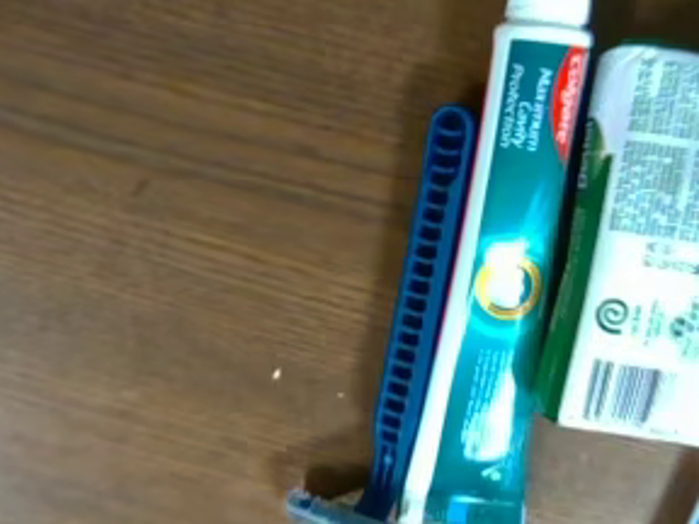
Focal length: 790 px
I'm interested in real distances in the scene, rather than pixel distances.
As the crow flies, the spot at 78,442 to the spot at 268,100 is four inches.
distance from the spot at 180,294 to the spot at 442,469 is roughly three inches
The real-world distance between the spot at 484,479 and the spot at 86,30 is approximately six inches.
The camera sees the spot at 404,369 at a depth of eight inches.
